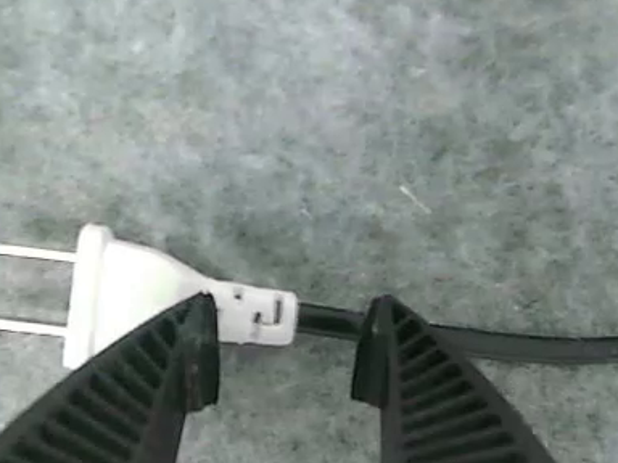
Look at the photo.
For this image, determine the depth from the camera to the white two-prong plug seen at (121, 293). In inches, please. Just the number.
4.6
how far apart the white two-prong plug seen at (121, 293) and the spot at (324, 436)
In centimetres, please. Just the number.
4.9
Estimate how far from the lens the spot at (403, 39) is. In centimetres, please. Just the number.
13.8
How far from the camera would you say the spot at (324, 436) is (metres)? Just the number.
0.141
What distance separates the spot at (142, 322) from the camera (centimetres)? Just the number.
12.0
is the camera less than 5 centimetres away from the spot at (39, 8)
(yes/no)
No.
